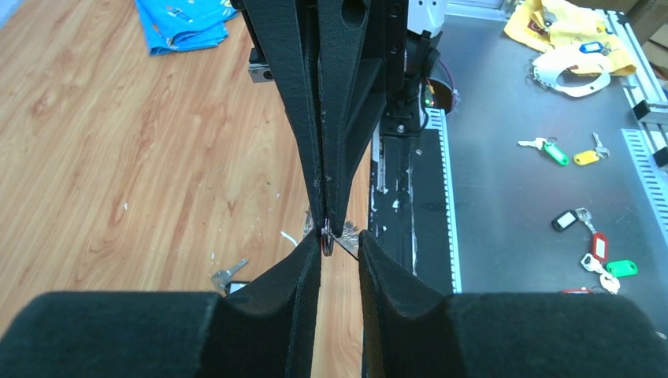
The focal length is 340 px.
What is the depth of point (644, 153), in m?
0.60
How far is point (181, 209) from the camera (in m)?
0.49
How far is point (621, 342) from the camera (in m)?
0.03
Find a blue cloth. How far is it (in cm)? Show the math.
Location: (182, 23)
Opposite edges: (143, 27), (224, 27)
Size in pixels = 224 − 143 = 81 px
Real size ≈ 15.0 cm
Distance = focal length × real size ÷ size in pixels = 340 × 15.0 ÷ 81 = 63.0 cm
